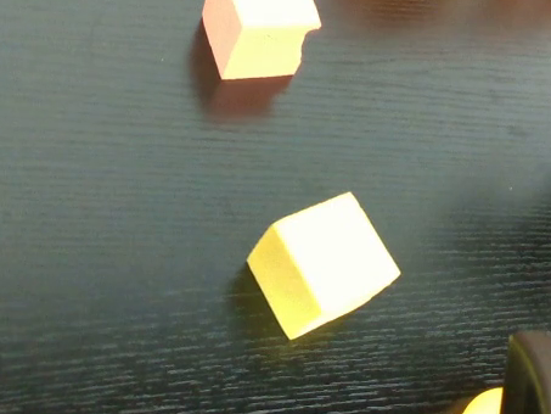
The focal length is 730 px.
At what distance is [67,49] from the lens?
311 mm

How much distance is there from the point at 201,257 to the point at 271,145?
0.210 ft

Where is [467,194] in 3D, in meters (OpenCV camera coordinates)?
(0.089, -0.006, 0.341)

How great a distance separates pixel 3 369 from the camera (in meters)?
0.245

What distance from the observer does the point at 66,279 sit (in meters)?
0.265

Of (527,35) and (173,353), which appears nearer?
(173,353)

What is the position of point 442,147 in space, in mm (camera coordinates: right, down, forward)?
(79, -28, 350)

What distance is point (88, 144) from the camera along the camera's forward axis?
0.293 meters

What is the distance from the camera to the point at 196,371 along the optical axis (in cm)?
26.4

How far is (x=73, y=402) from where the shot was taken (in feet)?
0.811

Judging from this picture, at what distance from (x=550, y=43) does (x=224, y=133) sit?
207 mm

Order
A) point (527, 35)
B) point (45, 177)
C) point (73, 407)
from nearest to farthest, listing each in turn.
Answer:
point (73, 407)
point (45, 177)
point (527, 35)

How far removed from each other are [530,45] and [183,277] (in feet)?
0.796

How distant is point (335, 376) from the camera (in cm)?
27.9

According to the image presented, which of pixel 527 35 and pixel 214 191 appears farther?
pixel 527 35

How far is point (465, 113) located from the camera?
36.4 centimetres

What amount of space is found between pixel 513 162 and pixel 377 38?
9.1 centimetres

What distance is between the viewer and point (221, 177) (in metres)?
0.305

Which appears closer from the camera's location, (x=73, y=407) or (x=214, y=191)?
(x=73, y=407)

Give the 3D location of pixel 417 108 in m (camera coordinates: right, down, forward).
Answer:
(0.069, -0.048, 0.356)

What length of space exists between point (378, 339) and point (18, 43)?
190 mm

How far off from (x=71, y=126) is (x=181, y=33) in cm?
7.2

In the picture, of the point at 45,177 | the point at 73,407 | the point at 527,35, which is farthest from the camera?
the point at 527,35
